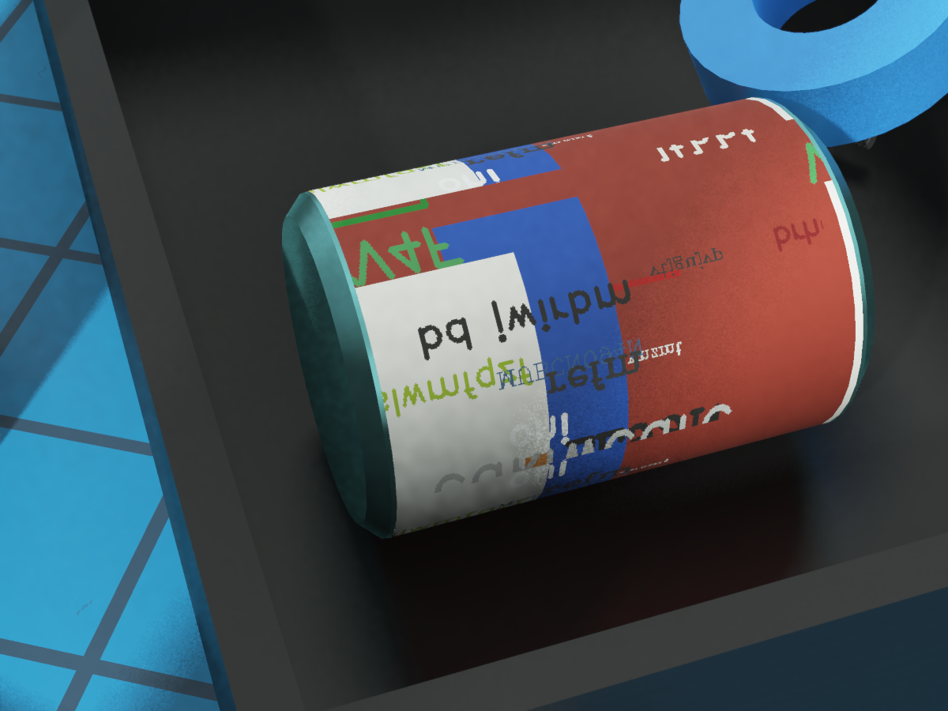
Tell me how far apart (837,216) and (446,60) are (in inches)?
7.23

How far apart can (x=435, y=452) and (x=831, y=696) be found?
0.287 feet

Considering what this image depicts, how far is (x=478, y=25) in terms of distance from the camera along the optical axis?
49.3cm

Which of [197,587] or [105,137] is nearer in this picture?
[197,587]

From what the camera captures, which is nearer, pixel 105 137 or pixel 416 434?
pixel 416 434

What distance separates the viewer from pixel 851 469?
36.9 centimetres

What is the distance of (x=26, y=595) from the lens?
0.35 metres

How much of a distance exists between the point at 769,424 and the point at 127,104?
0.22 metres

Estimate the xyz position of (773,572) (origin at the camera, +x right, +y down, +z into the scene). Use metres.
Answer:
(0.064, 0.046, 0.348)

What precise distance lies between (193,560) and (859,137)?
7.10 inches

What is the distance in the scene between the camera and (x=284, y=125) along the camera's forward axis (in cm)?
45.8

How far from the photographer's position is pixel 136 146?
0.45 metres

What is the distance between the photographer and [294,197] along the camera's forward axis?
1.431ft

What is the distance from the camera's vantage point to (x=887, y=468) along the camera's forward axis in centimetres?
36.9

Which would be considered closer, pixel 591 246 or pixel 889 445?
pixel 591 246

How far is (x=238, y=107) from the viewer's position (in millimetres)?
464

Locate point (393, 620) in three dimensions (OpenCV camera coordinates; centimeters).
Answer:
(-1.7, 5.5, 34.0)
